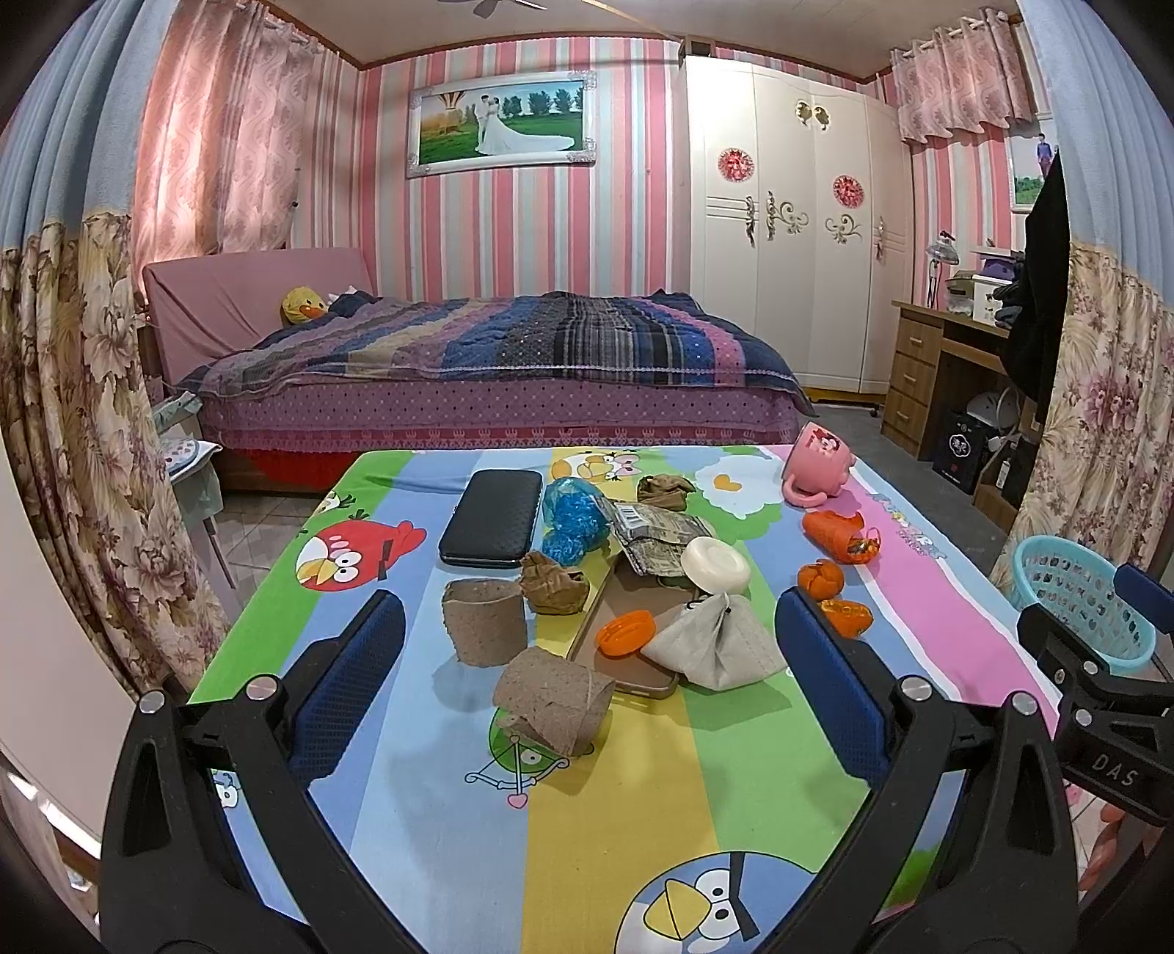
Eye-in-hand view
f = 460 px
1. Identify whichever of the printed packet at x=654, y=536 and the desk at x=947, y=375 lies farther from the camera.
desk
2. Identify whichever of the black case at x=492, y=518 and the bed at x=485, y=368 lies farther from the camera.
bed
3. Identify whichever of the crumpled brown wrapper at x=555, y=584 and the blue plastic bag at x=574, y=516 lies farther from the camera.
blue plastic bag
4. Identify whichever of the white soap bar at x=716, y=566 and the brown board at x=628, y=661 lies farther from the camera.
white soap bar
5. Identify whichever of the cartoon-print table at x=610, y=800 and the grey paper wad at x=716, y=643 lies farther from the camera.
grey paper wad
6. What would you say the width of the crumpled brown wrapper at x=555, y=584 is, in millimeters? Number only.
51
